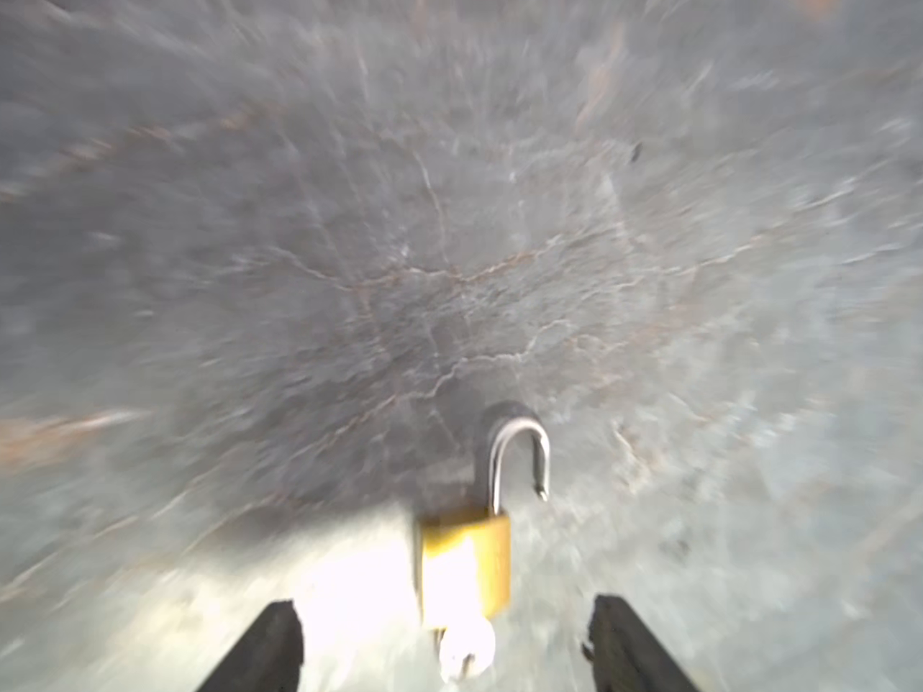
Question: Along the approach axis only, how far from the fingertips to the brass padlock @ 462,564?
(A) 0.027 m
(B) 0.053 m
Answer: A

